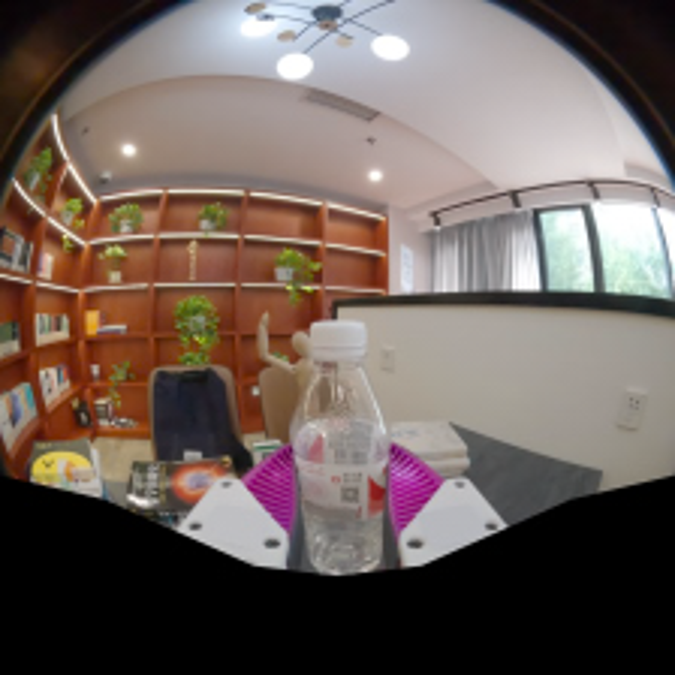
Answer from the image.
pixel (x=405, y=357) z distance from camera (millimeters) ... 988
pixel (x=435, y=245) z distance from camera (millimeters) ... 2890
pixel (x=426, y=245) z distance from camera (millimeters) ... 2962
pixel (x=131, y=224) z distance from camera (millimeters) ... 1556
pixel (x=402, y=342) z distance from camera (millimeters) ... 1002
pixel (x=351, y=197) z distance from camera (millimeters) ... 2569
